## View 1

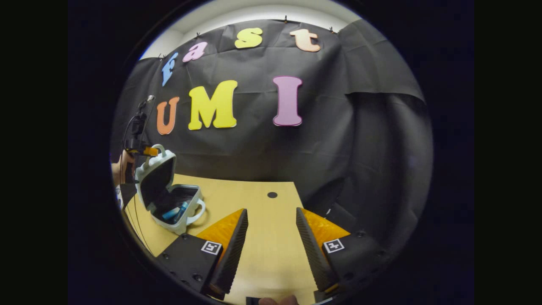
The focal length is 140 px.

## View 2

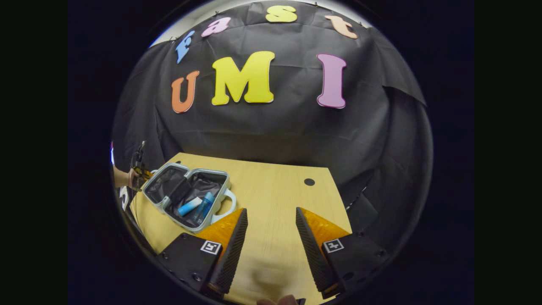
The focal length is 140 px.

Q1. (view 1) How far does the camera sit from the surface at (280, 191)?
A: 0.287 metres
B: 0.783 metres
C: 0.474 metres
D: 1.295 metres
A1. B

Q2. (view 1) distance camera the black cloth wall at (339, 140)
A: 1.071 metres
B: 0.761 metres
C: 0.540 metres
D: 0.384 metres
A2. B

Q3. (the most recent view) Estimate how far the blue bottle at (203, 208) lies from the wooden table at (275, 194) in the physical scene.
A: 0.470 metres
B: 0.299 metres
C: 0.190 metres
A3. B

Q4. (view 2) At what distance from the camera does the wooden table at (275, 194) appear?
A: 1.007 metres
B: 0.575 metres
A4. B

